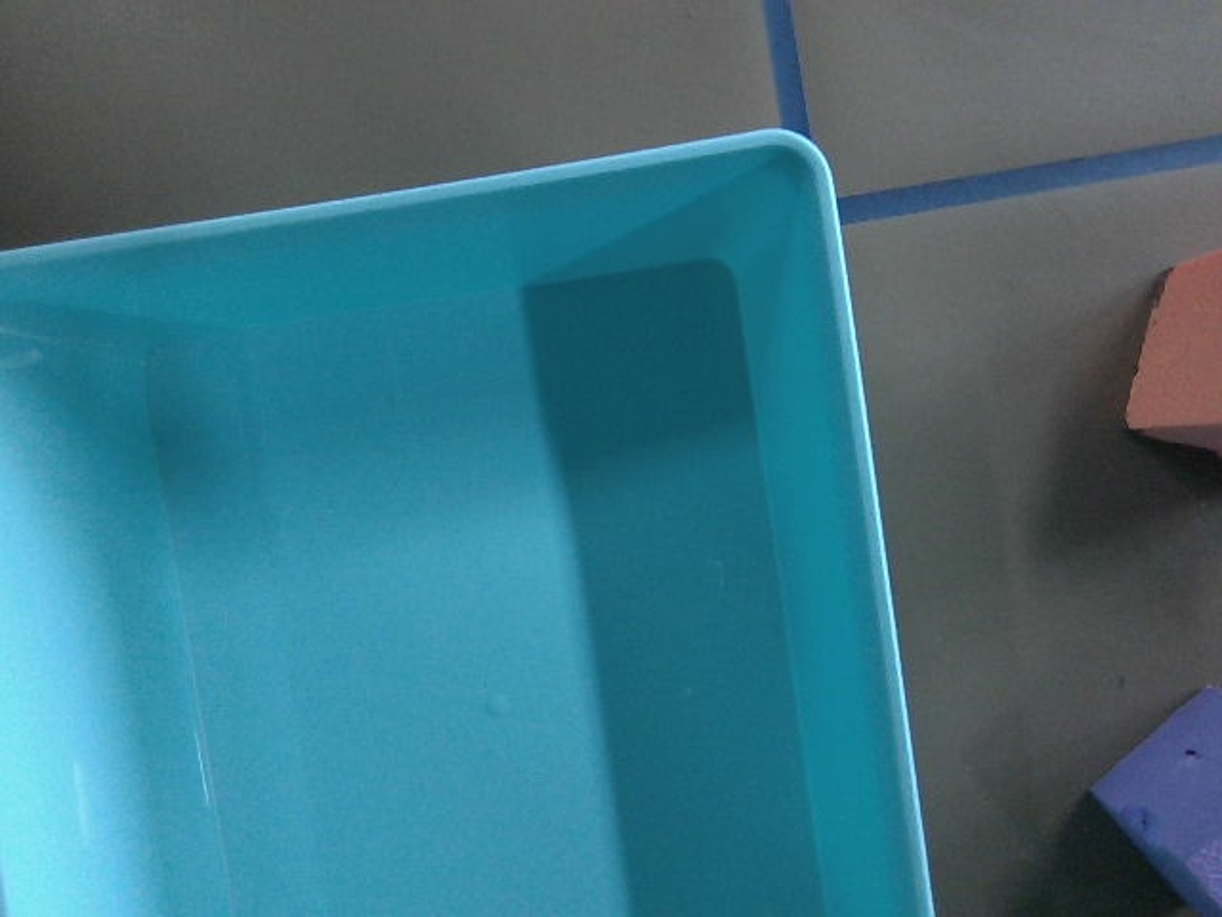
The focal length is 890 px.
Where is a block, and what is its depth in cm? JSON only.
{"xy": [1177, 386], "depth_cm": 30.5}
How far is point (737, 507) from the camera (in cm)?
32.7
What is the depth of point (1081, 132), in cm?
32.6
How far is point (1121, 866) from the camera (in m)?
0.334
